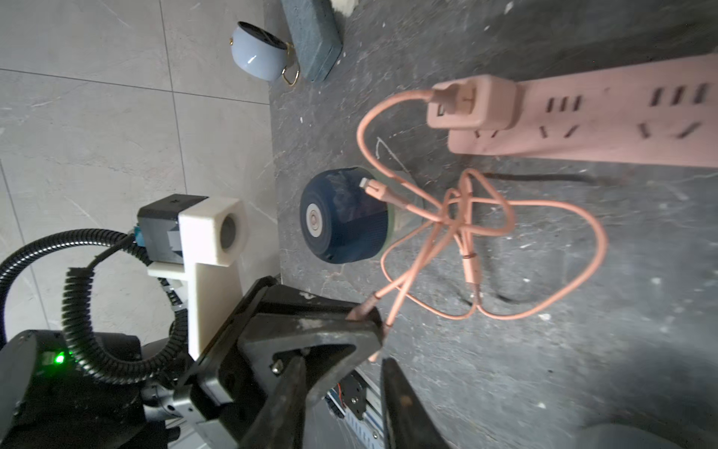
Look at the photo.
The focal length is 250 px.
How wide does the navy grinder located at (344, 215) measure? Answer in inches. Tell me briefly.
I'd estimate 3.7 inches.

